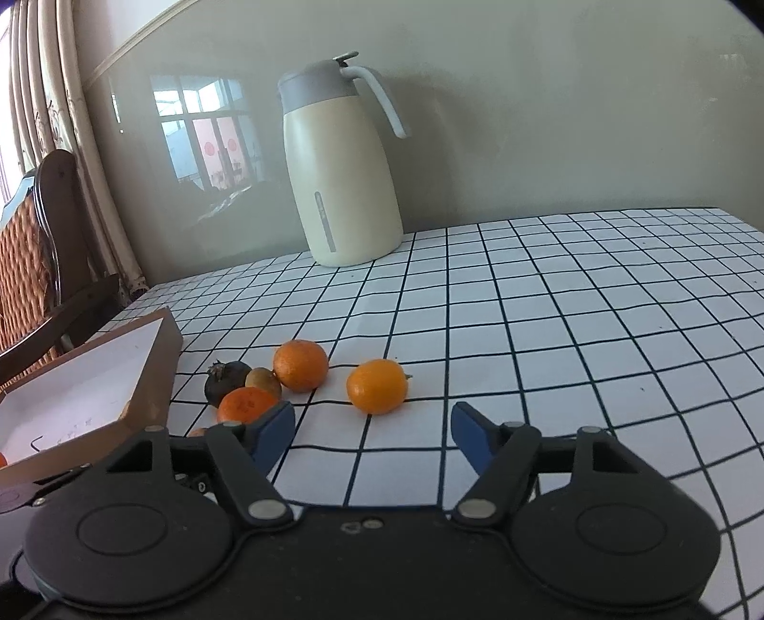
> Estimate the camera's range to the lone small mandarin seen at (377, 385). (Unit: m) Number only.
0.202
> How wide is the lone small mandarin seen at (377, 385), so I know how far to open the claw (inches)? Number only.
1.5
